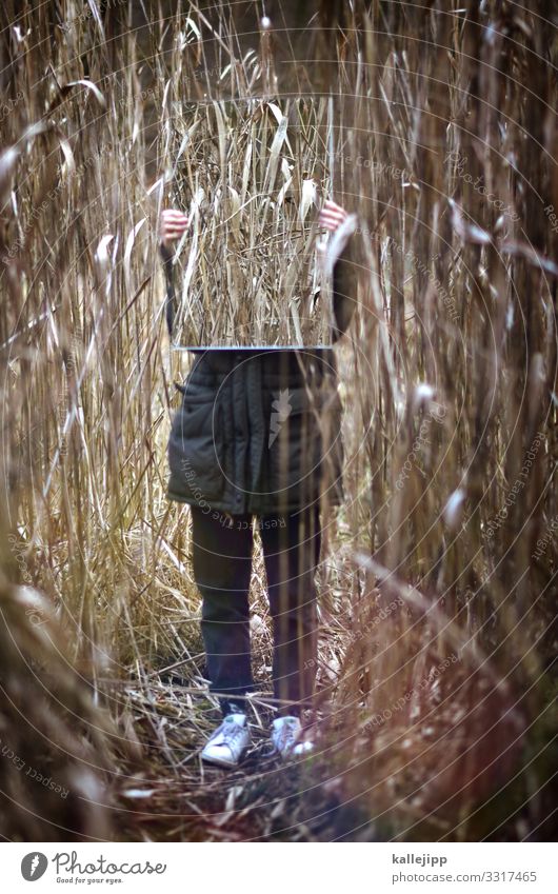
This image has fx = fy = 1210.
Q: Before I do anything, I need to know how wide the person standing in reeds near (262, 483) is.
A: 0.48 m.
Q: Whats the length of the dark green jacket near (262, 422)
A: 0.87 m.
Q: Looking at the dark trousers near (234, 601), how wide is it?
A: 0.33 m.
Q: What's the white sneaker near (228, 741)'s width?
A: 0.10 m.
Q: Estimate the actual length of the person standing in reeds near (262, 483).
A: 1.65 m.
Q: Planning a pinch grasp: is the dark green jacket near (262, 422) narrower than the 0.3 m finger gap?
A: No.
